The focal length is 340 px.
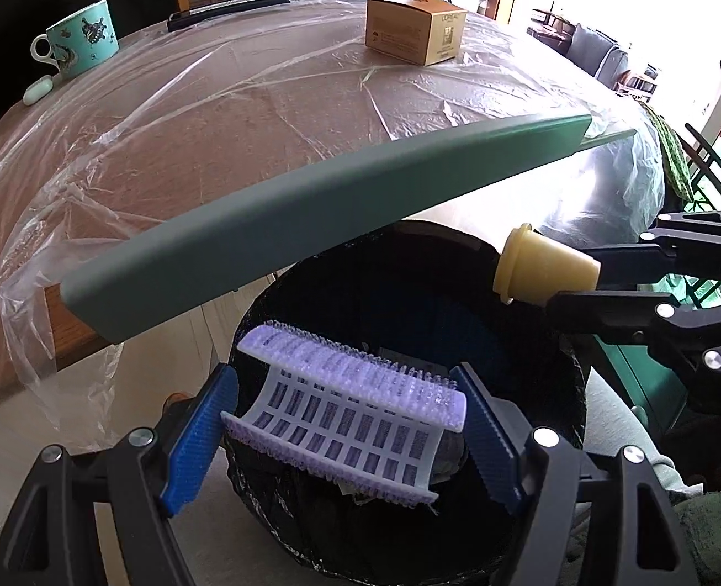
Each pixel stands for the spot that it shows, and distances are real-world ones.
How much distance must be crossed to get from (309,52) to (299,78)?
0.05 m

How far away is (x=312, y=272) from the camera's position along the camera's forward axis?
0.756 ft

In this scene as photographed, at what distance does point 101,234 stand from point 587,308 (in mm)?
195

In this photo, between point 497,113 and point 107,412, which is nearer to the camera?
point 497,113

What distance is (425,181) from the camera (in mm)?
135

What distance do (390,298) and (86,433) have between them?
1.318 feet

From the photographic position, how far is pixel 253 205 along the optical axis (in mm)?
102

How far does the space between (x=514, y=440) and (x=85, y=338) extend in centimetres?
14.9

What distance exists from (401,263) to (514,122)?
0.14 m

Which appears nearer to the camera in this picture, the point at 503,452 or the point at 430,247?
the point at 503,452

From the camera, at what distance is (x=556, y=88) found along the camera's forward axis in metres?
0.23

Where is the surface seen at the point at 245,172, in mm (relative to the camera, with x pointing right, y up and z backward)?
(-49, 52, -135)

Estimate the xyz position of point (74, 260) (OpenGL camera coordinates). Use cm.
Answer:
(-11.8, 1.3, -10.3)

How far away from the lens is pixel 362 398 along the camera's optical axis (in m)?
0.09

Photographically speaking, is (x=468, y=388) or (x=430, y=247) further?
(x=430, y=247)

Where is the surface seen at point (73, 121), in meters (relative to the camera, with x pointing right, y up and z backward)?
(-0.220, 0.132, -0.166)

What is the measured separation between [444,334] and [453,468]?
5.23 inches

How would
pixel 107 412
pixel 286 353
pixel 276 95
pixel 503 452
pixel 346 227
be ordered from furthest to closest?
pixel 107 412 → pixel 276 95 → pixel 346 227 → pixel 286 353 → pixel 503 452

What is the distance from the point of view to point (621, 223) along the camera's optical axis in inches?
15.00

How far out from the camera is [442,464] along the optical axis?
287 millimetres

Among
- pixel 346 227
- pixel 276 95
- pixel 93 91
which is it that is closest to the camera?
pixel 346 227

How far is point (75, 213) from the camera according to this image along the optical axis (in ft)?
0.38

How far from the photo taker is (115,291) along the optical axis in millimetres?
89
